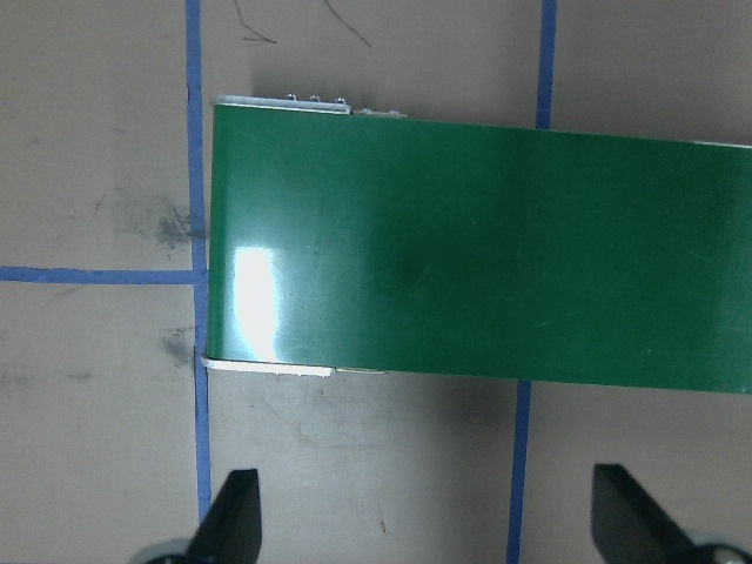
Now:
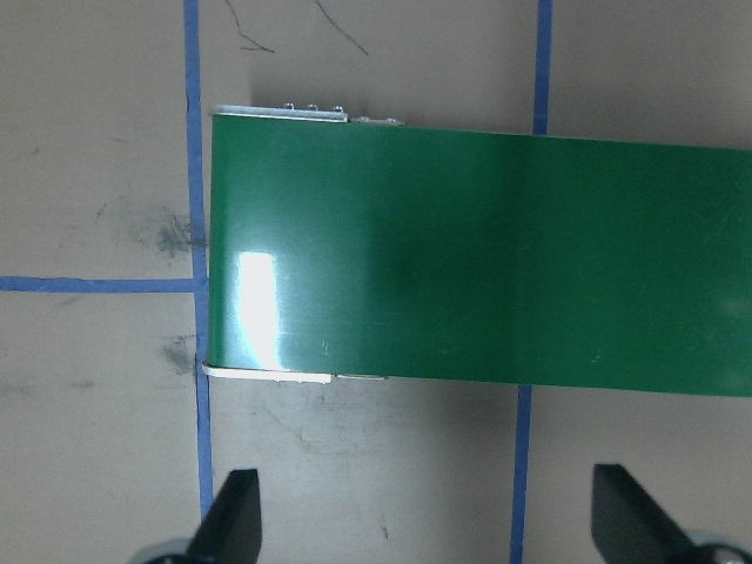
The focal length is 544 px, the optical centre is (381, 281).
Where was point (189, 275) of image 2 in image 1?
[189, 267]
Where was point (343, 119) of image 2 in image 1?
[345, 111]
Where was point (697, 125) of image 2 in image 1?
[700, 121]
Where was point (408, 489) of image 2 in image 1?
[406, 483]
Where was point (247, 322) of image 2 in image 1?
[247, 314]
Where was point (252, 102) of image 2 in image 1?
[253, 93]
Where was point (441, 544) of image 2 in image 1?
[438, 539]
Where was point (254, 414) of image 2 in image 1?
[252, 407]
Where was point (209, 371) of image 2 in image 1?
[208, 364]
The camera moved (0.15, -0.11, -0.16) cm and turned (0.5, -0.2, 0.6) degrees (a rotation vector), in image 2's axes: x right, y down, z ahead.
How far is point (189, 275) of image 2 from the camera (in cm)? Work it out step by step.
In image 1: (189, 267)
Lens distortion: small
With the camera's turn undone = (189, 267) rotated by (-0.5, 0.2, -0.6) degrees = (191, 274)
Parallax in x = 191 - 189 = 2 px, too small to triangulate
Depth ≈ 39.7 cm
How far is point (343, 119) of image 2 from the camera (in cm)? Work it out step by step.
In image 1: (345, 111)
Lens distortion: small
With the camera's turn undone = (345, 111) rotated by (-0.5, 0.2, -0.6) degrees = (345, 117)
Parallax in x = 345 - 343 = 2 px, too small to triangulate
Depth ≈ 31.7 cm
